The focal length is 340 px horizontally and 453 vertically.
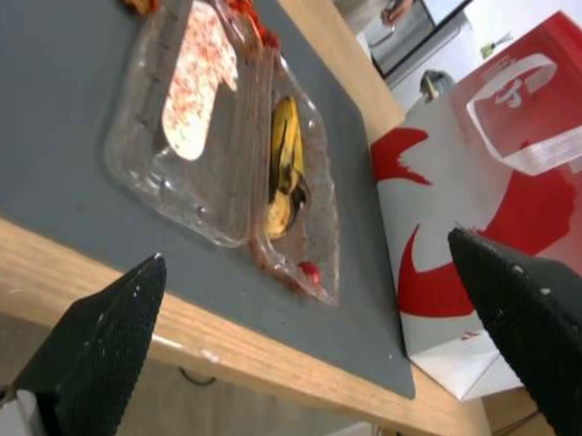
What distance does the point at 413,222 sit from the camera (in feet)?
1.60

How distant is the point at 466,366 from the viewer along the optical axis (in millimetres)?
443

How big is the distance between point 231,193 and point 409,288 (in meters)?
0.29

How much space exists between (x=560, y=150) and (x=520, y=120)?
9.5 centimetres

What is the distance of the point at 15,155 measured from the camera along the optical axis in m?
0.16

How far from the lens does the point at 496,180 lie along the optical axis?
0.42m

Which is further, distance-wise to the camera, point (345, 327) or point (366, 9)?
point (366, 9)

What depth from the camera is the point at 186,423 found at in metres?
1.06

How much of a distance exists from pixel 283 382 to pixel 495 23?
141.54 inches

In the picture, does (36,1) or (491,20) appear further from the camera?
(491,20)

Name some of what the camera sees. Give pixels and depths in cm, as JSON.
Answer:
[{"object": "box", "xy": [220, 157], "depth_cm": 27.0}]

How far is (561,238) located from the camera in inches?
14.18

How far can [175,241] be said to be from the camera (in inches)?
8.61

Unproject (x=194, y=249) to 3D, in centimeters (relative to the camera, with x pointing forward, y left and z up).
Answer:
(22.9, 6.5, -1.6)

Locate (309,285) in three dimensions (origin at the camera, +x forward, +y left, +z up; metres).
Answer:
(0.288, -0.015, -0.042)

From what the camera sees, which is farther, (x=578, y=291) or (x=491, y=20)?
(x=491, y=20)

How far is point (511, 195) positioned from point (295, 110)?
0.858ft

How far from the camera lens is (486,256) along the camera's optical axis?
0.10 metres
